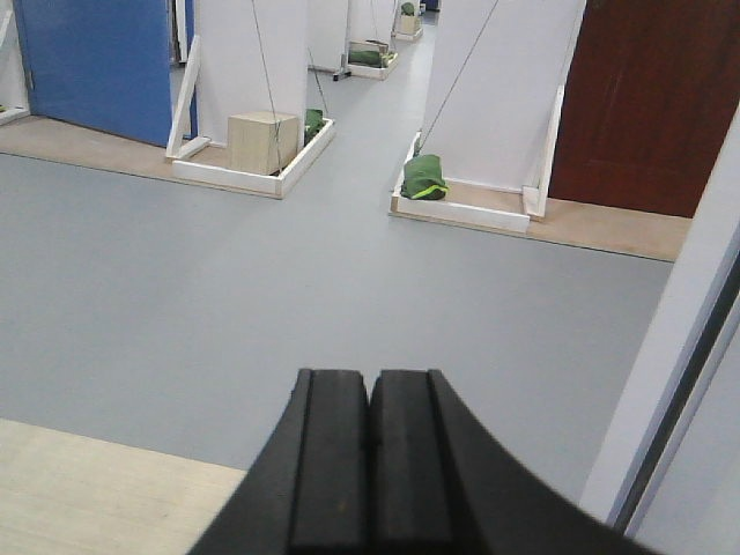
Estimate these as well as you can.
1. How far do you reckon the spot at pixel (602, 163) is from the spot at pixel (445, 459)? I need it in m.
3.17
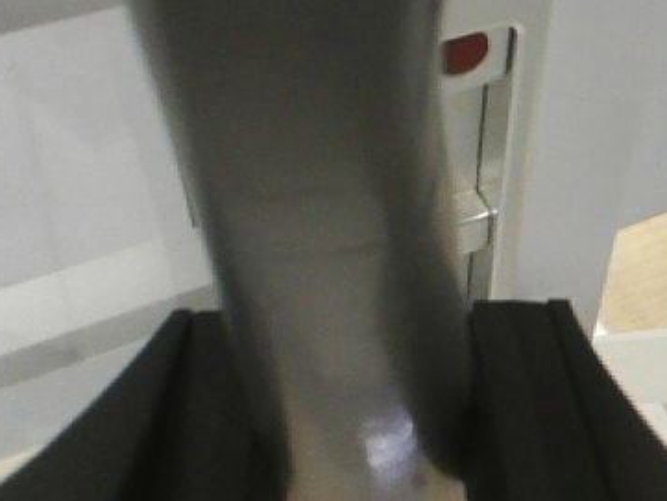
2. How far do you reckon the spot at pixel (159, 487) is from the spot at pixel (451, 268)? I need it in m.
0.03
